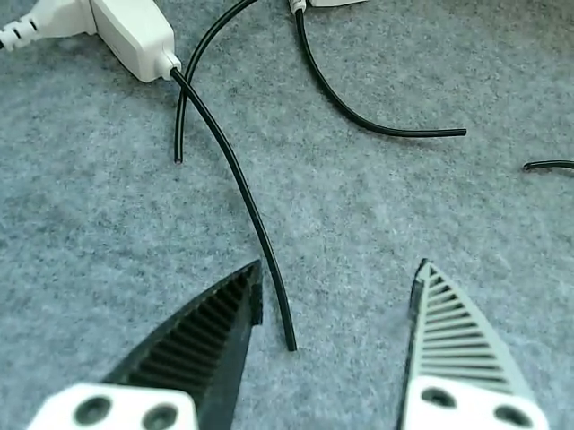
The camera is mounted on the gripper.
What depth would a depth sensor at the camera report for point <193, 85> (mm)?

194 mm

What distance is point <521, 306> from the camera at (mm)?

203 mm

In this picture, how far from the camera is point <153, 312> (mm)?

160 mm

Could you estimate how far point <244, 192> is from the camera (mm)?

176 mm

